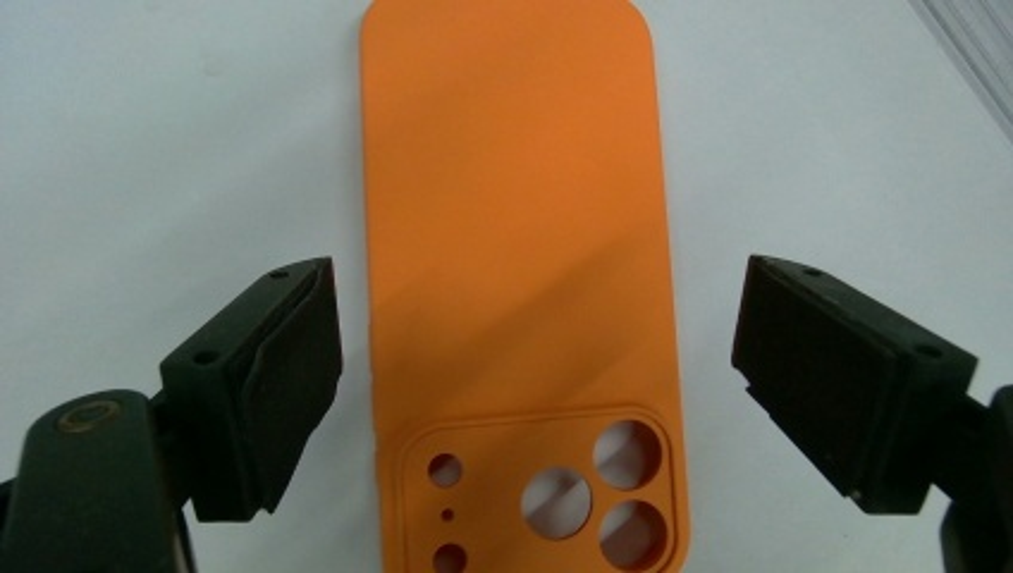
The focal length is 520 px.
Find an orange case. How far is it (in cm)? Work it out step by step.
Pixel: (522, 313)
Edges: (371, 292), (669, 279)
Size in the image = sqrt((669 - 371)**2 + (292 - 279)**2) = 298 px
True size ~ 7.4 cm
Depth = focal length * true size / size in the image = 520 * 7.4 / 298 = 12.9 cm
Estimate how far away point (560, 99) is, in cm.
13.1
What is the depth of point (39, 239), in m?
0.123
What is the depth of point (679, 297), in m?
0.144
